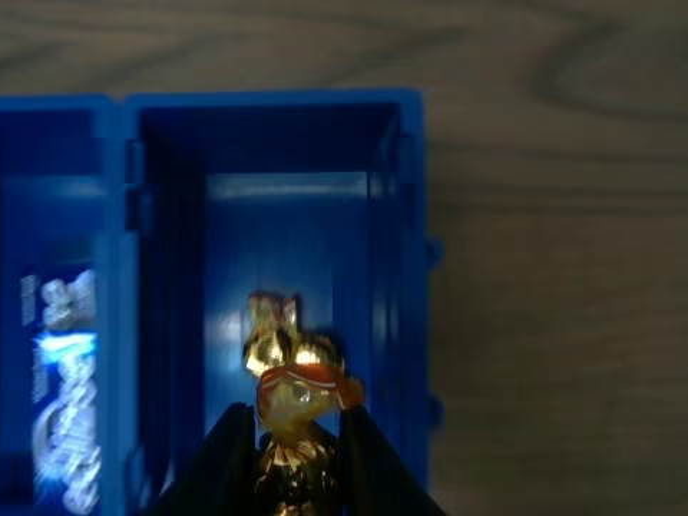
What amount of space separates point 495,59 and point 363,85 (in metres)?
0.069

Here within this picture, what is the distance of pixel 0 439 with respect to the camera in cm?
20.8

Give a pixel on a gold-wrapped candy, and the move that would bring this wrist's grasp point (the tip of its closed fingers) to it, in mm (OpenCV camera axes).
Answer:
(300,386), offset (-1, -7, -10)

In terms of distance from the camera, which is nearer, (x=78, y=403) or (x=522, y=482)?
(x=78, y=403)

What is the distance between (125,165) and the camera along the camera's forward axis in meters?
0.146

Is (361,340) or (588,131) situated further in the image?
(588,131)

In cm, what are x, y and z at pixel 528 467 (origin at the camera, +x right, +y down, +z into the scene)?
(8.9, 10.2, 23.3)

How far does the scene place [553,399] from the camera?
0.776ft

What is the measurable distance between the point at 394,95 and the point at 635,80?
0.546 ft

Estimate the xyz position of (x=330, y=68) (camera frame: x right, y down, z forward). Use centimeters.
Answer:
(-0.7, -9.6, 23.9)

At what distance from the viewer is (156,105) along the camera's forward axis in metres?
0.149

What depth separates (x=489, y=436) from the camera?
0.763 feet

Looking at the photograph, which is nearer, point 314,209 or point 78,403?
point 78,403

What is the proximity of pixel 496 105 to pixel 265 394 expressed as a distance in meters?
0.208

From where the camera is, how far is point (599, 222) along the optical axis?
24.5cm

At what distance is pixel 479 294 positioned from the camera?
23.7 cm

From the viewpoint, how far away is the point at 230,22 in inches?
9.29

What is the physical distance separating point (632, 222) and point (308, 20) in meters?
0.192
